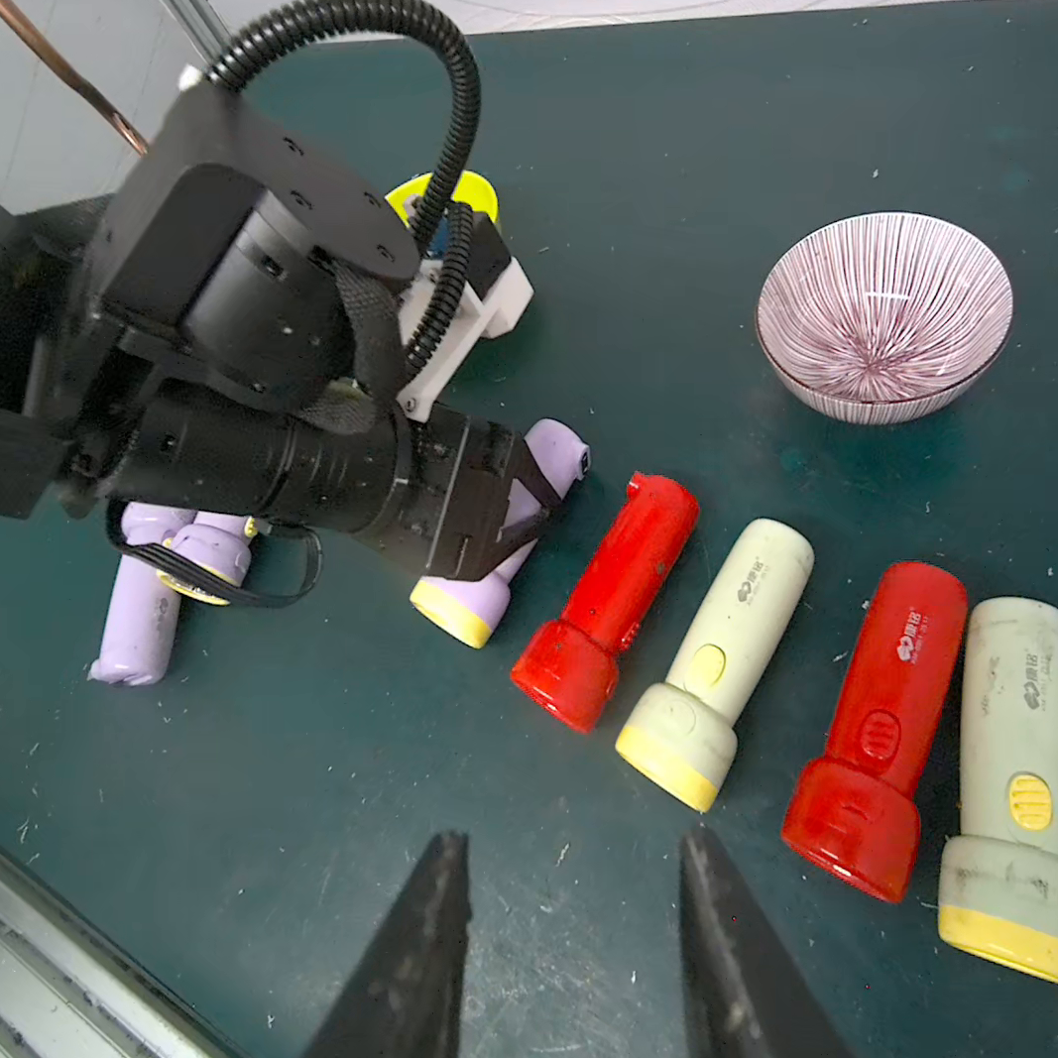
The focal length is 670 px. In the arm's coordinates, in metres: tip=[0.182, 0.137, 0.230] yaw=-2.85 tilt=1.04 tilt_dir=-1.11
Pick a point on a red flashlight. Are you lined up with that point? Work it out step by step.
Red flashlight: at (567, 665)
Where the gripper would land if lowered vertically: (713, 907)
Error right in the image ≈ -0.052 m
Error up in the image ≈ 0.088 m
Image right, in the arm's axes = (cos(yaw), sin(yaw)) = (cos(-2.85), sin(-2.85)) = (-0.958, -0.287)
Image up, in the arm's axes = (-sin(yaw), cos(yaw)) = (0.287, -0.958)
Move = error right × image right + error up × image up = -0.052 × (-0.958, -0.287) + 0.088 × (0.287, -0.958) = (0.075, -0.069) m
Target = tip + move = (0.182, 0.137) + (0.075, -0.069) = (0.257, 0.068) m
Distance to move = √(0.075² + (-0.069)²) = 0.102 m
Lined up (within 0.02 m)? 0.102 ≥ 0.02, so no
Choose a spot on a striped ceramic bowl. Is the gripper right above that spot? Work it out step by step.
Striped ceramic bowl: at (884, 310)
Where the gripper would land if lowered vertically: (713, 907)
Error right in the image ≈ 0.123 m
Error up in the image ≈ 0.265 m
Image right, in the arm's axes = (cos(yaw), sin(yaw)) = (cos(-2.85), sin(-2.85)) = (-0.958, -0.287)
Image up, in the arm's axes = (-sin(yaw), cos(yaw)) = (0.287, -0.958)
Move = error right × image right + error up × image up = 0.123 × (-0.958, -0.287) + 0.265 × (0.287, -0.958) = (-0.042, -0.289) m
Target = tip + move = (0.182, 0.137) + (-0.042, -0.289) = (0.140, -0.152) m
Distance to move = √((-0.042)² + (-0.289)²) = 0.292 m
Lined up (within 0.02 m)? 0.292 ≥ 0.02, so no
